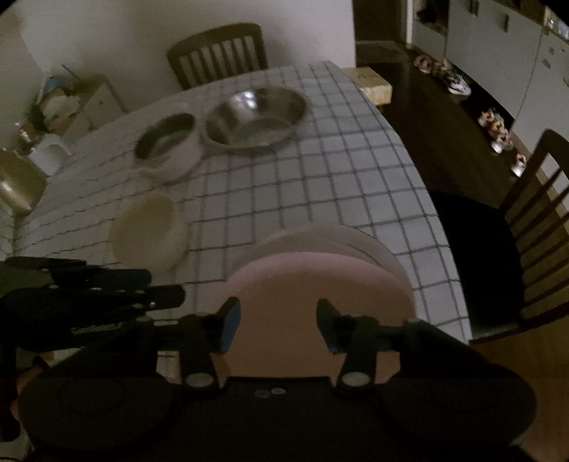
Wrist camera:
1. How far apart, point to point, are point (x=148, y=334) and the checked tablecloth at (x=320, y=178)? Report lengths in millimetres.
Around 336 mm.
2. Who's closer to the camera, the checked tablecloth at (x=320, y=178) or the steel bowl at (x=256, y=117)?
It's the checked tablecloth.
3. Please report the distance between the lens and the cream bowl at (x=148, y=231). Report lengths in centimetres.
It's roughly 31.3 cm from the lens.
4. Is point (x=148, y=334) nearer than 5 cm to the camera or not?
No
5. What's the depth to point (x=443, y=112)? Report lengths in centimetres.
Approximately 149.0 cm.
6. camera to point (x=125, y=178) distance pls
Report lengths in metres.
Depth: 0.465 m.
